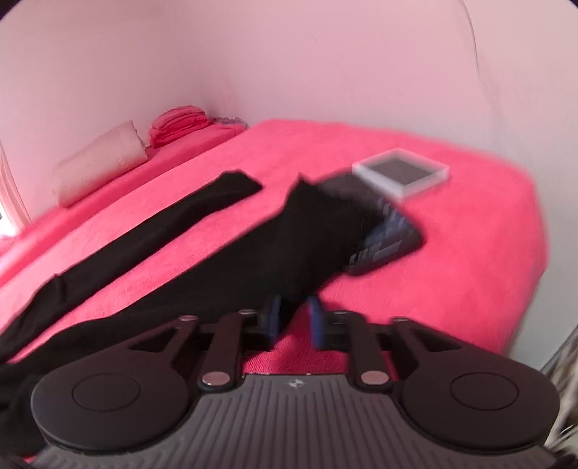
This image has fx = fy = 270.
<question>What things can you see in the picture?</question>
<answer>Red bedding, black trousers, pillow, folded red cloth, dark object with a pale square, gripper</answer>
<question>What's the range from the camera to the spot at (400, 171), in m? Just the number.</question>
<answer>0.295</answer>
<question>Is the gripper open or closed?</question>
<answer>The gripper is open, with its two jaws apart.</answer>
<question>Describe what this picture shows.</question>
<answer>A black gripper is in front of a bed with red bedding, where black trousers, a dark object with a pale square, a pale pillow and a folded red cloth lie near a white wall.</answer>
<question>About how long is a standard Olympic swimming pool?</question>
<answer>50 metres</answer>
